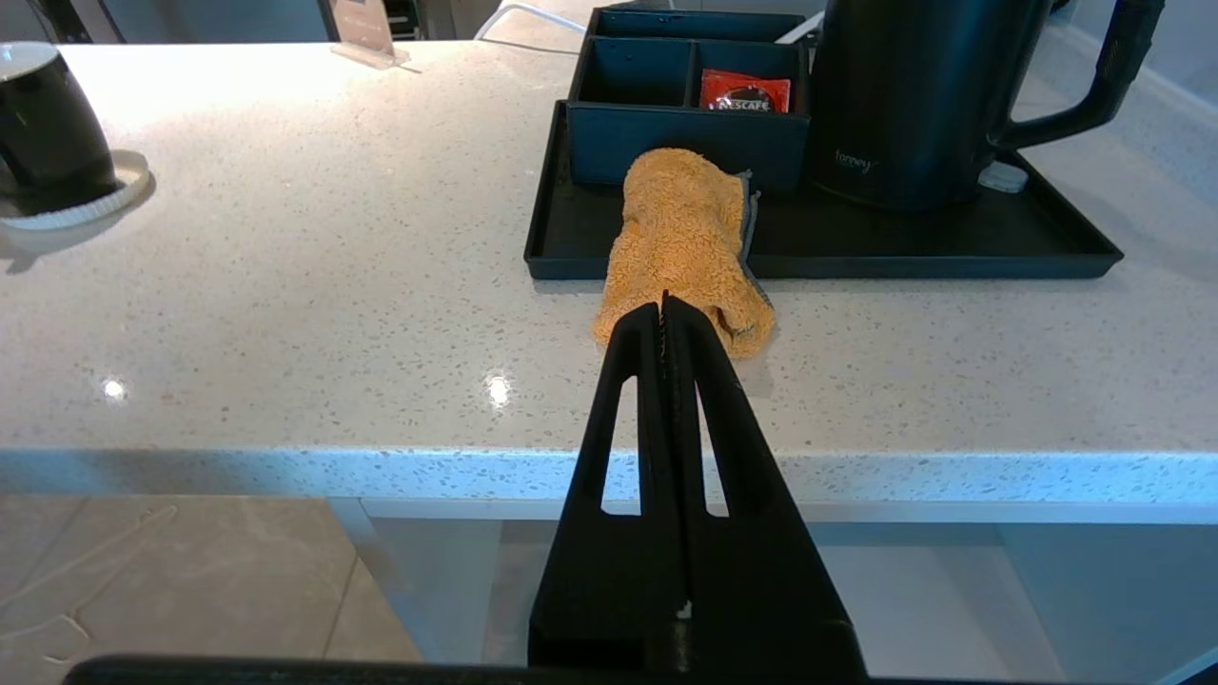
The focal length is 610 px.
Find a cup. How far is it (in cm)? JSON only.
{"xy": [57, 165], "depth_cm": 41.0}
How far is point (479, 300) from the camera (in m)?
0.35
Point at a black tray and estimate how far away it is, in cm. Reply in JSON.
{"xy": [1009, 236], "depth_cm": 38.4}
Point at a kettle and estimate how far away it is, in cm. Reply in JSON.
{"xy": [919, 65], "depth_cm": 35.1}
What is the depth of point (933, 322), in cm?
33.0
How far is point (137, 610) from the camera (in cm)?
106.3
